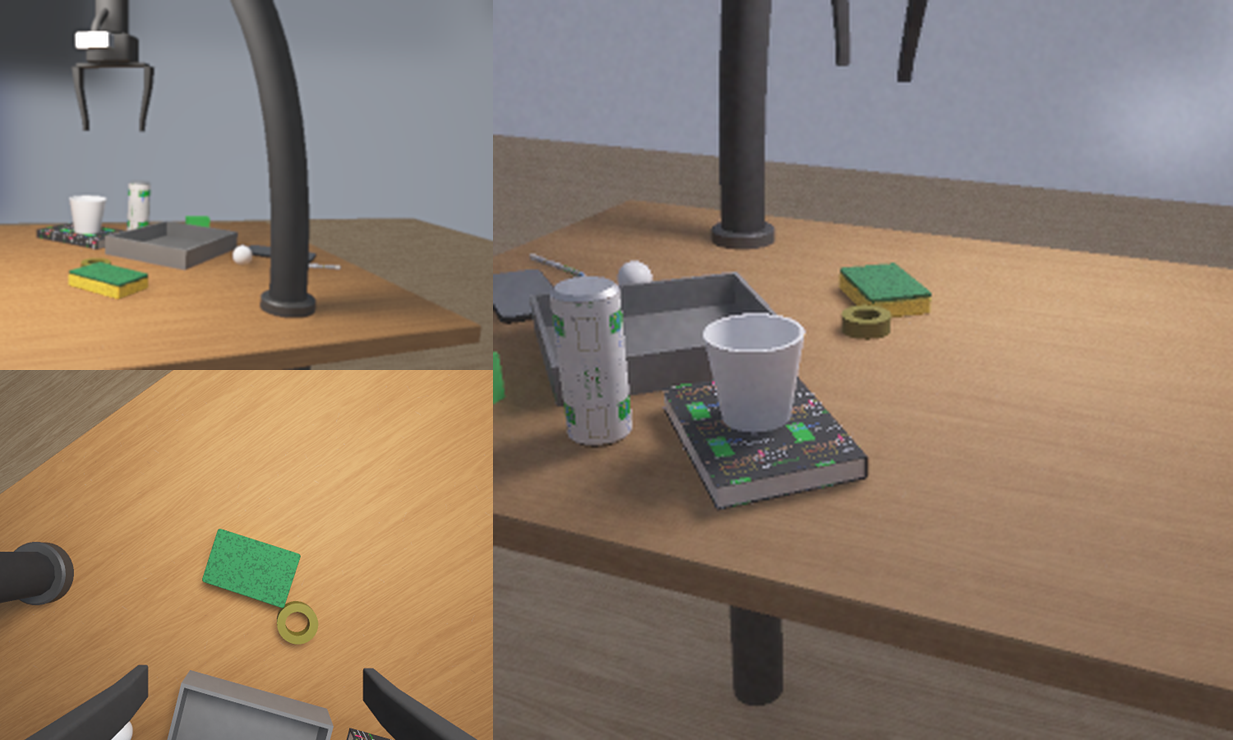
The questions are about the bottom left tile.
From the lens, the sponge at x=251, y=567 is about 36.7 centimeters away.
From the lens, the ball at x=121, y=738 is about 37.6 centimeters away.
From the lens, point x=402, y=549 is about 37.6 centimeters away.
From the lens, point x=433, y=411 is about 37.1 centimeters away.
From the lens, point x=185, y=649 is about 40.2 centimeters away.
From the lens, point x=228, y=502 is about 39.5 centimeters away.
